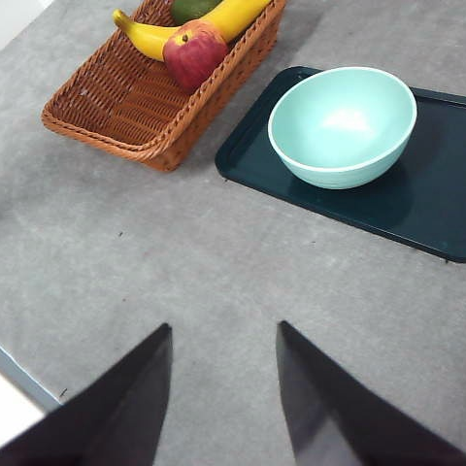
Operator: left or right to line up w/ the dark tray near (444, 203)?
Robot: I'm going with right.
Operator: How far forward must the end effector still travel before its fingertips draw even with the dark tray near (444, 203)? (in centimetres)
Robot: Close to 23.9 centimetres.
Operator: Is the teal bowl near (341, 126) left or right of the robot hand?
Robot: right
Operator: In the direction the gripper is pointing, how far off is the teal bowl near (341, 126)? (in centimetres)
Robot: The teal bowl near (341, 126): 32.5 centimetres.
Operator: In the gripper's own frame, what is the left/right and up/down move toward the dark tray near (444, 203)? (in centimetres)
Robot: The gripper should go 18.1 centimetres right and 3.6 centimetres down.
